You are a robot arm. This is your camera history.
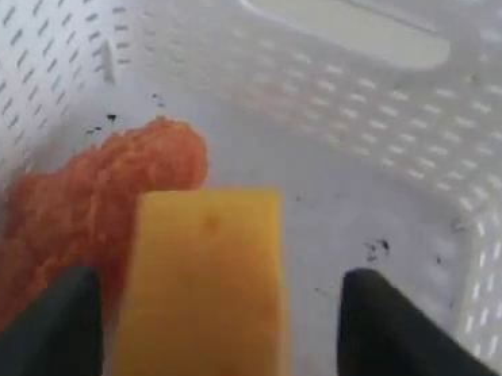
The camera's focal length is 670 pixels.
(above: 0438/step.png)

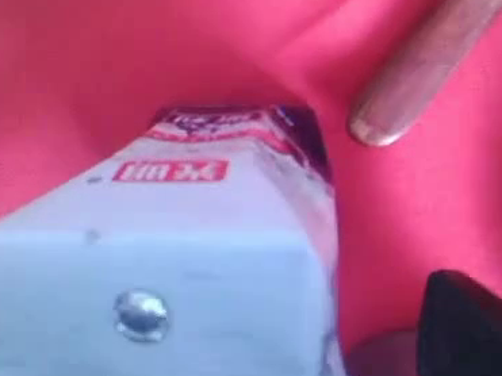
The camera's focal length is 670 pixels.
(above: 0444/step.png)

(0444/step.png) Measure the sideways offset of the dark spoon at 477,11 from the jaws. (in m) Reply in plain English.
Just about 0.062 m right.
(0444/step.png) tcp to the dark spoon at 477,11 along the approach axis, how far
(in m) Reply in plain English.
0.061 m ahead.
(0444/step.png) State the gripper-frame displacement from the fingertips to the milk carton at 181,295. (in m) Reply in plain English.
The move is 0.006 m left, 0.027 m up and 0.032 m back.
